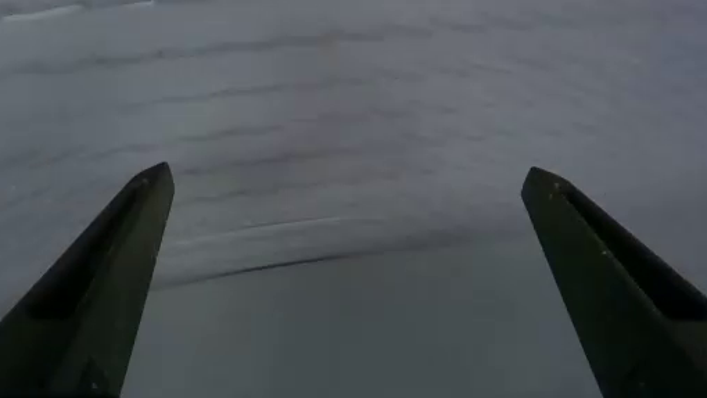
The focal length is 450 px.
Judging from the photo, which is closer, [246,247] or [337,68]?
[337,68]

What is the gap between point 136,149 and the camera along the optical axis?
267 mm

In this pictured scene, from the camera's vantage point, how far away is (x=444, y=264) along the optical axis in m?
0.377

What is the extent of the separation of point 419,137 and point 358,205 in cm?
6.9

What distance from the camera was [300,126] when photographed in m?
0.282

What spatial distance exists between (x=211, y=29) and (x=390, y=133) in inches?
5.06

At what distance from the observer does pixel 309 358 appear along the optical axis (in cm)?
31.5

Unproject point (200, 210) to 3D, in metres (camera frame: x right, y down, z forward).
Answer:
(-0.108, 0.008, 0.312)

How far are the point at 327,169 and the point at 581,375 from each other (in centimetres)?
21.9

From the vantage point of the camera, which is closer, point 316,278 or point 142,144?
point 142,144

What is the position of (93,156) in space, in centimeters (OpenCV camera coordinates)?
(-15.7, -2.6, 26.3)

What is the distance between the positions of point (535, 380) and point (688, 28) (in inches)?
9.32

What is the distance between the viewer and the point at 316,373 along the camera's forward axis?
1.013 ft

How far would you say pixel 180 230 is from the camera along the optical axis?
322mm

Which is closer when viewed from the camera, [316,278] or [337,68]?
[337,68]

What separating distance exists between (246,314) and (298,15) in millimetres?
213

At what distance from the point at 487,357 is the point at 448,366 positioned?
2.9 centimetres

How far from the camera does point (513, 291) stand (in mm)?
360

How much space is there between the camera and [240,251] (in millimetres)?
347

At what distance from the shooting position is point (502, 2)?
0.822ft

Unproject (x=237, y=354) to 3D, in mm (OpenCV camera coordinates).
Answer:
(-81, 109, 312)
